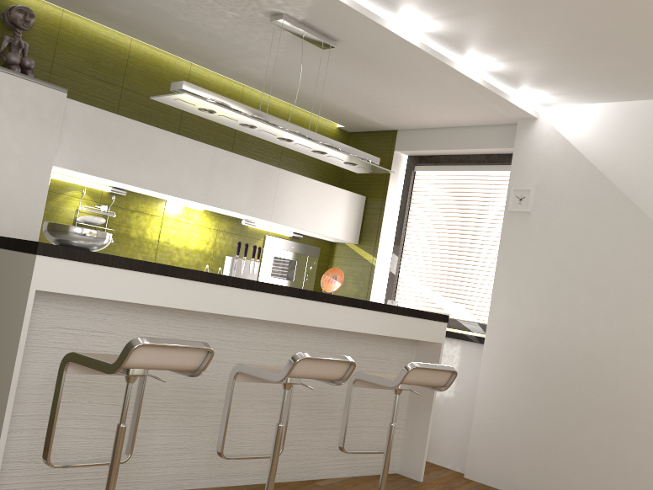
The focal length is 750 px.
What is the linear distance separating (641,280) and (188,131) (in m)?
3.37

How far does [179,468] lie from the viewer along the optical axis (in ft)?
12.7

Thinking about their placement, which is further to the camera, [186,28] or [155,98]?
[186,28]

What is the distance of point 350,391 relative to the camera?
4.11 meters

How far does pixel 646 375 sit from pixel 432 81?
233cm

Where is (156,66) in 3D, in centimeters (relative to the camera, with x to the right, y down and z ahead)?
(-124, -130, 543)

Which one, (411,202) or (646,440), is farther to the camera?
(411,202)

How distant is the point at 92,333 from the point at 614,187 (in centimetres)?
348

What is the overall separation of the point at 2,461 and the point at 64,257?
93 centimetres

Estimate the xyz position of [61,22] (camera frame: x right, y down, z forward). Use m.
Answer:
(-1.75, -1.47, 4.90)

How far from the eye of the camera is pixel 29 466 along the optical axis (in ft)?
10.8

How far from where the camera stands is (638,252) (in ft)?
15.8

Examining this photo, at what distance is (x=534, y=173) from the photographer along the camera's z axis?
17.8 ft

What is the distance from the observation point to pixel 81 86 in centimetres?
503

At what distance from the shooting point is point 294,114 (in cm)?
643

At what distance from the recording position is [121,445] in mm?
2882

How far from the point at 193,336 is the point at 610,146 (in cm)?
310

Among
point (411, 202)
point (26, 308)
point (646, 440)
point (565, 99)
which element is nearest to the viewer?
point (26, 308)

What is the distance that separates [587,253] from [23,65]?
3809 millimetres

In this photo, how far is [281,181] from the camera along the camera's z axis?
5.93m

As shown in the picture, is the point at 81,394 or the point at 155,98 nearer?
the point at 81,394

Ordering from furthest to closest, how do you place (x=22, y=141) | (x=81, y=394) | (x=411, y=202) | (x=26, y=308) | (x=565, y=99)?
(x=411, y=202) > (x=565, y=99) > (x=22, y=141) > (x=81, y=394) > (x=26, y=308)

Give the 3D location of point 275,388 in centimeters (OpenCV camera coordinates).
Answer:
(-29, 83, 430)
